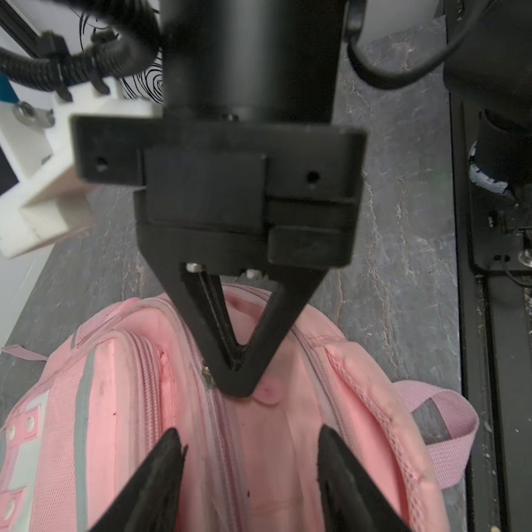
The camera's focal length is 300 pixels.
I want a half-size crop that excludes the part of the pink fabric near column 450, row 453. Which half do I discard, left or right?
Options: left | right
right
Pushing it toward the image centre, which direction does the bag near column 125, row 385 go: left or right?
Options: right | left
right
